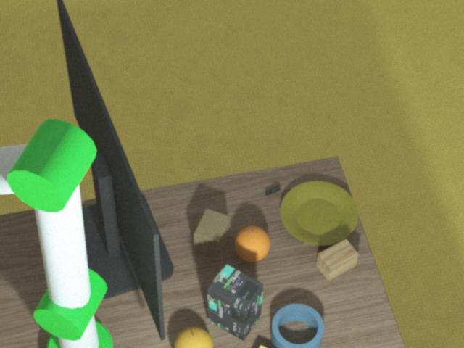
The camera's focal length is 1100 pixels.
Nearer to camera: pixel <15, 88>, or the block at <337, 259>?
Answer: Looks like the block at <337, 259>.
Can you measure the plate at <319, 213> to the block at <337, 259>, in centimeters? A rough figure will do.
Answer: The distance is about 15 cm.
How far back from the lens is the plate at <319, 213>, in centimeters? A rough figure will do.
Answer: Looks like 229 cm.
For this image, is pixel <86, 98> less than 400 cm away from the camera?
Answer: yep
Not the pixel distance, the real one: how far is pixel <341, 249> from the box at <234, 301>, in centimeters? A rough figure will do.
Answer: Around 28 cm.
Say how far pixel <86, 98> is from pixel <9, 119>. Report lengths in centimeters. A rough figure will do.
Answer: I get 137 cm.
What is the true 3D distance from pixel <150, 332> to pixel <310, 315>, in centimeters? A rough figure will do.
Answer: It comes to 31 cm.
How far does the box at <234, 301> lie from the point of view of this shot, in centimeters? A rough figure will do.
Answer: Looks like 202 cm.
